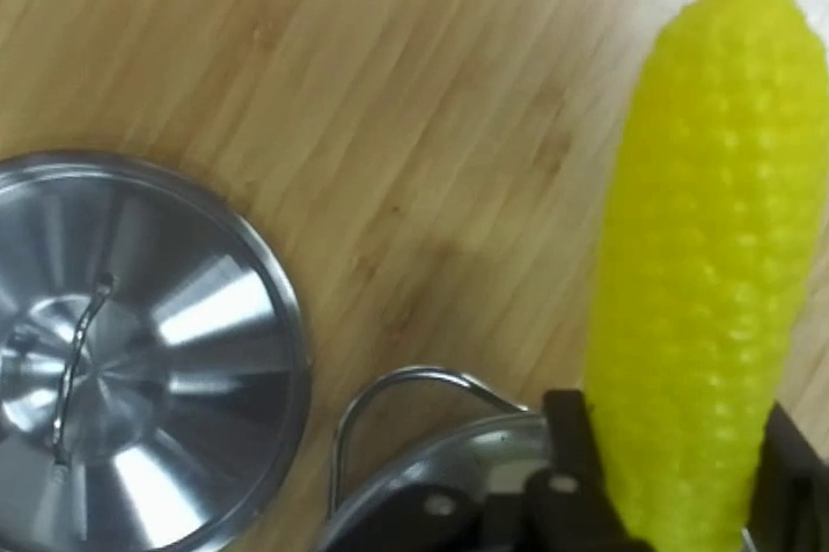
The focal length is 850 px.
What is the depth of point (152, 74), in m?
0.235
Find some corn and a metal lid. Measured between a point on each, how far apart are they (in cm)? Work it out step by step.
Corn: at (714, 213), depth ≈ 12.9 cm
Metal lid: at (82, 384), depth ≈ 23.6 cm
Difference across the image ≈ 15.3 cm
Depth difference = 23.6 - 12.9 = 10.7 cm
Distance = √(difference across the image² + depth difference²) = √(15.3² + 10.7²) = 18.7 cm
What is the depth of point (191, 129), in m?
0.237
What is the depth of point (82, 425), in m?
0.237
